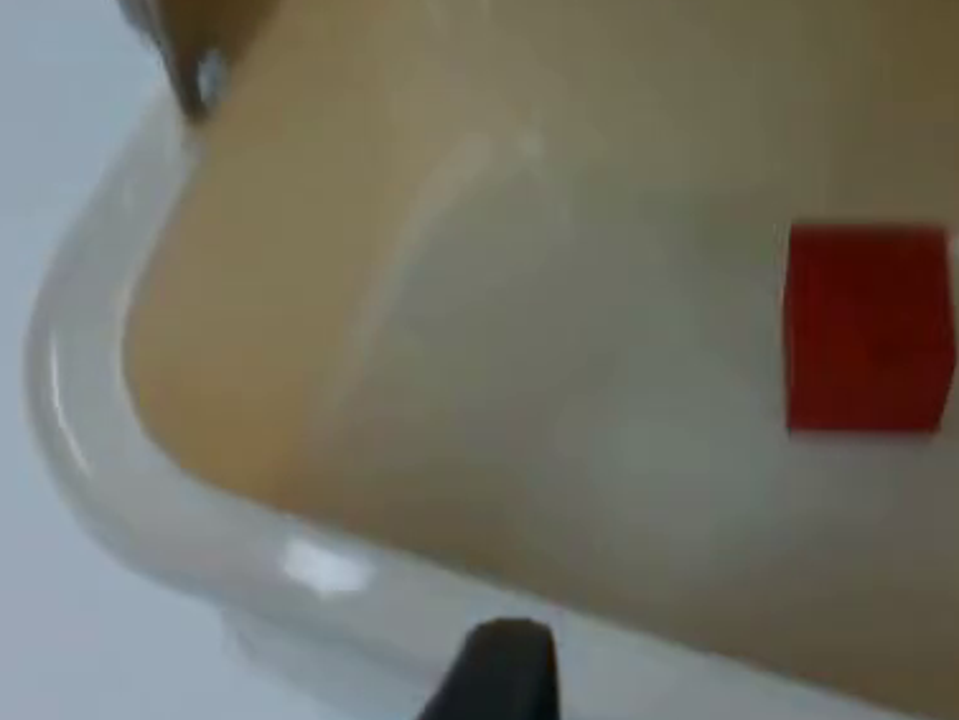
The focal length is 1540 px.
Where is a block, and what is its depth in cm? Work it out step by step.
Position in the image: (866, 324)
Edges: (869, 225), (869, 431)
Size in the image = 431 - 225 = 206 px
Actual size: about 6.5 cm
Distance = focal length * actual size / size in the image = 1540 * 6.5 / 206 = 48.6 cm
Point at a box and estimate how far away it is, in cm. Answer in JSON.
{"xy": [95, 415], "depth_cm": 37.6}
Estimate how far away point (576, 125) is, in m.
0.544
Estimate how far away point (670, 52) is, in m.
0.506
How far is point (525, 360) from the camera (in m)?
0.524
